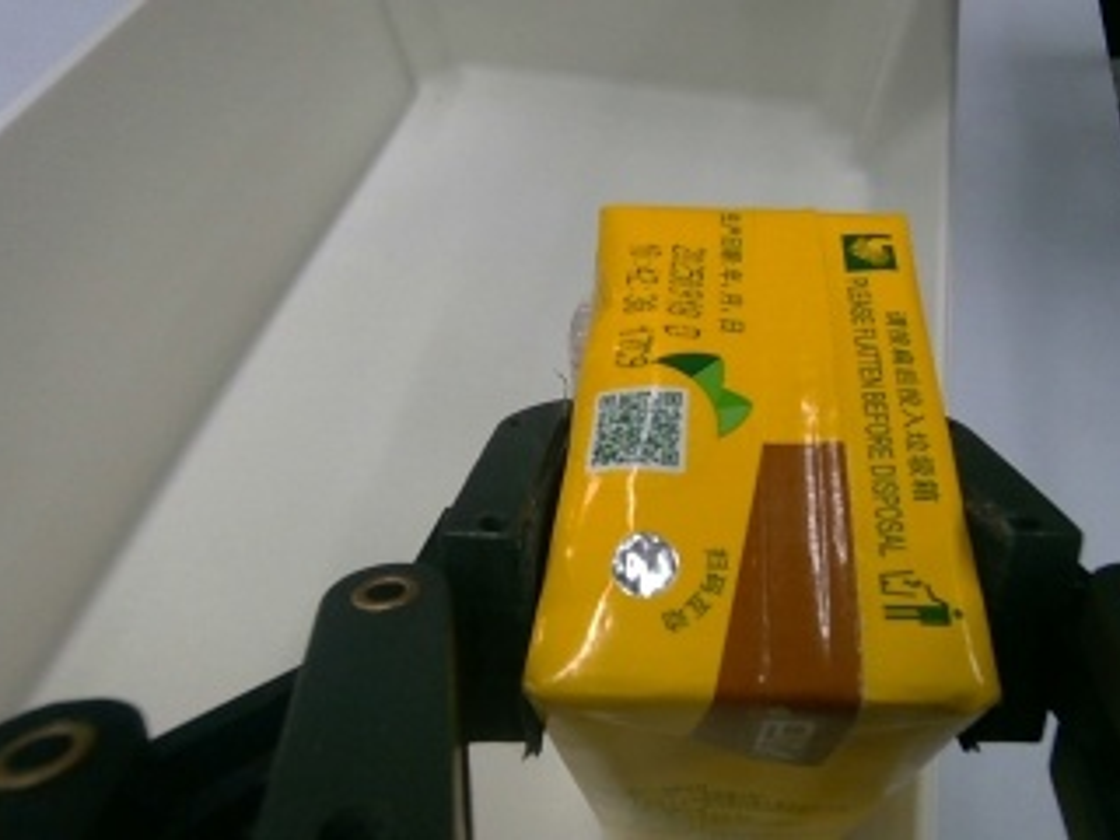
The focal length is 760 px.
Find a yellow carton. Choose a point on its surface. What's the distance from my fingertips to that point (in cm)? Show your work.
Where the fingertips would meet: pixel (713, 470), depth ≈ 11.4 cm
Yellow carton: pixel (764, 673), depth ≈ 6.8 cm
Ahead = object depth − fingertip depth = 6.8 − 11.4 = -4.6 cm
Right of the fingertips ≈ 0.1 cm
Down from the fingertips ≈ 1.5 cm
Distance = √(ahead² + right² + down²) = √((-4.6)² + 0.1² + 1.5²) = 4.8 cm
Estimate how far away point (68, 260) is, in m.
0.167
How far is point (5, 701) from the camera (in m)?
0.164
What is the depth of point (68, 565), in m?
0.174
